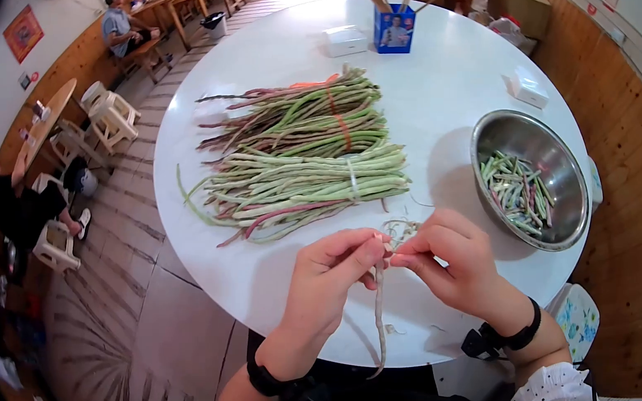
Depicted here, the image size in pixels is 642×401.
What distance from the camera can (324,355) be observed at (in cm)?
32.2

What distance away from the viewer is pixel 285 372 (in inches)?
8.69

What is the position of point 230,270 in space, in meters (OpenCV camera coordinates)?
(-0.146, 0.111, 0.380)

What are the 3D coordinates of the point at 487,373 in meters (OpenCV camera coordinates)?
(0.717, 0.777, 0.751)

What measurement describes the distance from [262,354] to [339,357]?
13.6 cm

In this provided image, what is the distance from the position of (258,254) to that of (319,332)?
195 millimetres

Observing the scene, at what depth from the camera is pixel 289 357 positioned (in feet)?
0.715

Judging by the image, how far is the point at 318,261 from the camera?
24.2cm

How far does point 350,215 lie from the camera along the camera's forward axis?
403 millimetres

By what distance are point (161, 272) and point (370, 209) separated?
1.301m

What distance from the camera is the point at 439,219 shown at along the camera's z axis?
0.669 ft

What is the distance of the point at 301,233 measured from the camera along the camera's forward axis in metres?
0.396

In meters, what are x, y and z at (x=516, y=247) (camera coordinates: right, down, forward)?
(0.340, 0.085, 0.343)

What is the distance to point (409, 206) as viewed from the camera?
0.399 meters

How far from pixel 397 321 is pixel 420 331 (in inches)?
1.53

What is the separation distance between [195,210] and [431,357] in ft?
1.536

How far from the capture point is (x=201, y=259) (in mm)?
395
